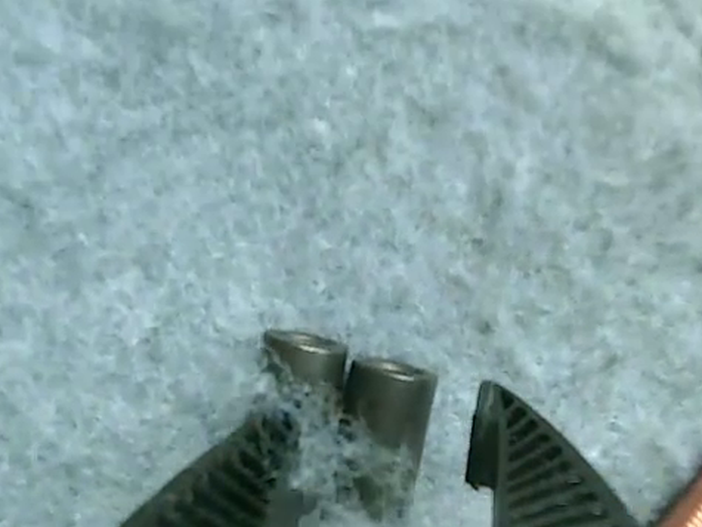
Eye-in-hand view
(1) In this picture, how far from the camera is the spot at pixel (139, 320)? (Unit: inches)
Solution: 5.7 inches.
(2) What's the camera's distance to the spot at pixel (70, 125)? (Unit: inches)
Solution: 5.8 inches.
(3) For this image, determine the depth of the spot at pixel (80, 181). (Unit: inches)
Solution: 5.8 inches.
